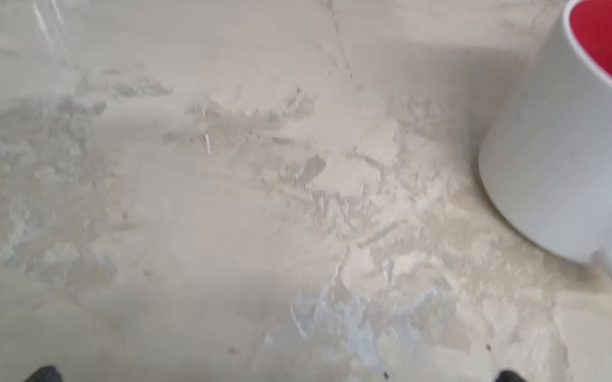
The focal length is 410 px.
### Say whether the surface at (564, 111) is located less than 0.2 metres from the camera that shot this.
Yep.

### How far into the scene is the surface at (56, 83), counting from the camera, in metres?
0.221 metres.

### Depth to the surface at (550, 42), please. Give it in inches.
Looks like 6.3 inches.

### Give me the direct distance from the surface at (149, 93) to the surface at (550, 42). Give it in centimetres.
They're about 19.4 centimetres apart.

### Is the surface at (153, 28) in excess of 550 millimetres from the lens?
Nope.

